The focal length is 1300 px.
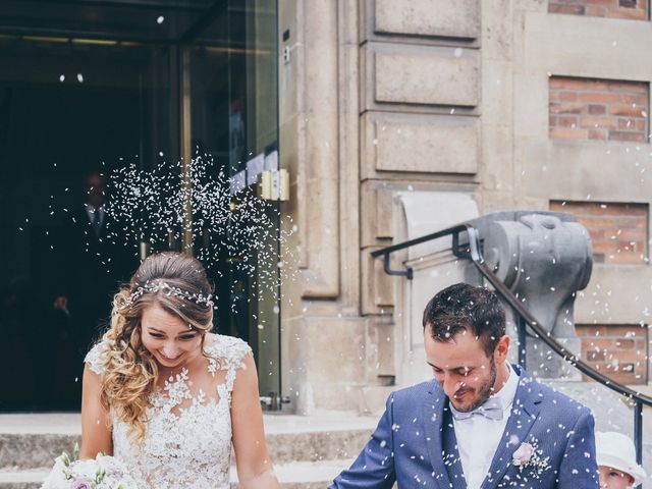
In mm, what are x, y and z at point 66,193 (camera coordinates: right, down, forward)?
(-2671, -530, 13445)

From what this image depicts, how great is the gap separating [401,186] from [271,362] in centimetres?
155

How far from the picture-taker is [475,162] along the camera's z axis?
30.7ft

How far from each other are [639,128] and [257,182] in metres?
2.92

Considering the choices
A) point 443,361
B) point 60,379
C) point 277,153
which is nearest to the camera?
point 443,361

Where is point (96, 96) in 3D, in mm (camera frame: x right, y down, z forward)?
(-2330, -1503, 13234)

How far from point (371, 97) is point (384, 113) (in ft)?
0.49

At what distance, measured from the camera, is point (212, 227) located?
381 inches

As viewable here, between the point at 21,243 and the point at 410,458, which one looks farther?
the point at 21,243

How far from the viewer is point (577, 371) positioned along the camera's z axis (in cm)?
786

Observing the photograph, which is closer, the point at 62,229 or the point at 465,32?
the point at 465,32

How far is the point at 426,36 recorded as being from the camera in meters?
9.30

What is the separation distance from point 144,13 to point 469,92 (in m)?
3.18

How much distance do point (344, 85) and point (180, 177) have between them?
6.24 ft

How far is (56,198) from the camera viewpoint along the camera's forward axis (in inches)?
518

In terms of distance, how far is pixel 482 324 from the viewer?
3430 millimetres

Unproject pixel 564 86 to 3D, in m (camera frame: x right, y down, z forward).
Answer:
(1.77, -1.18, 9.69)

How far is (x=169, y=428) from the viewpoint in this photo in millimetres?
4668

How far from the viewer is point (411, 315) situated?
29.5 feet

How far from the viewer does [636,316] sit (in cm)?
957

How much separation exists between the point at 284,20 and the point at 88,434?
17.9ft

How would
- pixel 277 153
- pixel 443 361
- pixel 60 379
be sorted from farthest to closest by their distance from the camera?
1. pixel 60 379
2. pixel 277 153
3. pixel 443 361
